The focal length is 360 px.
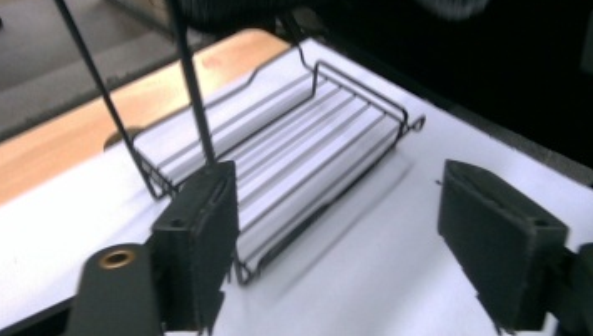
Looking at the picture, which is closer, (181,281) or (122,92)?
(181,281)

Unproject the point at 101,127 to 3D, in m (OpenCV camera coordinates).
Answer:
(-0.200, -0.041, 0.372)

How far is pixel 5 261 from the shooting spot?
0.257 metres

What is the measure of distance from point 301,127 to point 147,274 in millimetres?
306

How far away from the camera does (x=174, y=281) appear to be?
2.78 inches

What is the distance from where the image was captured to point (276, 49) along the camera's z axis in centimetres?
47.6

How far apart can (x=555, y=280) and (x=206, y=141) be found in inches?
4.57

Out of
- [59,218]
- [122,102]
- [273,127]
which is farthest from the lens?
[122,102]

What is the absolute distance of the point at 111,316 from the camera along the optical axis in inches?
2.09

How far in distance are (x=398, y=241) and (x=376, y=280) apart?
0.038m

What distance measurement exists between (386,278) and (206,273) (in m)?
0.214

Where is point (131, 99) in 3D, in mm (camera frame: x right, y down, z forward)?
(-183, -76, 402)

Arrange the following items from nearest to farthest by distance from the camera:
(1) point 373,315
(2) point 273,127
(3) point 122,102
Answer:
(1) point 373,315
(2) point 273,127
(3) point 122,102

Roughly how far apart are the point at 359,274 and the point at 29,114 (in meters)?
1.371

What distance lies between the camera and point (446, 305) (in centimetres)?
25.2

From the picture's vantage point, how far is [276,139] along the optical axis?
1.144 ft

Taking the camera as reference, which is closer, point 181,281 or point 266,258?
point 181,281

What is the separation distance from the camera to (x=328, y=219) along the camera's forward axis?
0.964ft

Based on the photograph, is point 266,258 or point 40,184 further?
point 40,184

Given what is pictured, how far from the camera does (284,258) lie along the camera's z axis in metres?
0.270

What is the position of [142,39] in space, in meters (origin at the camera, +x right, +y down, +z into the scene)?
(-0.655, -0.549, 1.545)

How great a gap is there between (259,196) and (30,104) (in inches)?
51.93

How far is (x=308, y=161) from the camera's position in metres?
0.333
